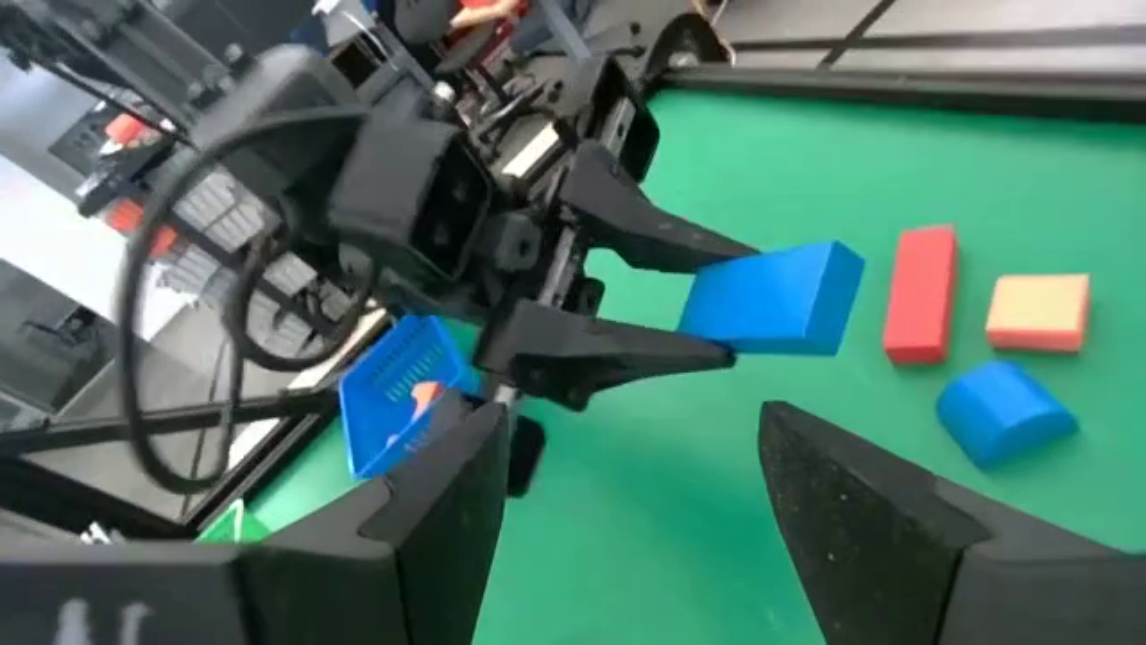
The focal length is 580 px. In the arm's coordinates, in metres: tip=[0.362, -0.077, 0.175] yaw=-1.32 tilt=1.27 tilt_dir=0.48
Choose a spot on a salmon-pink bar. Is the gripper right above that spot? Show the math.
Salmon-pink bar: pixel (917, 328)
Going straight down, the gripper lands: below the image
Gap right in the image ≈ 0.064 m
Gap up in the image ≈ 0.131 m
Image right, in the arm's axes = (cos(yaw), sin(yaw)) = (cos(-1.32), sin(-1.32)) = (0.248, -0.969)
Image up, in the arm's axes = (-sin(yaw), cos(yaw)) = (0.969, 0.248)
Move = gap right × image right + gap up × image up = 0.064 × (0.248, -0.969) + 0.131 × (0.969, 0.248) = (0.143, -0.030) m
Goal = tip + move = (0.362, -0.077) + (0.143, -0.030) = (0.505, -0.107) m
Length of the move = √(0.143² + (-0.030)²) = 0.146 m
Lined up (within 0.02 m)? 0.146 ≥ 0.02, so no
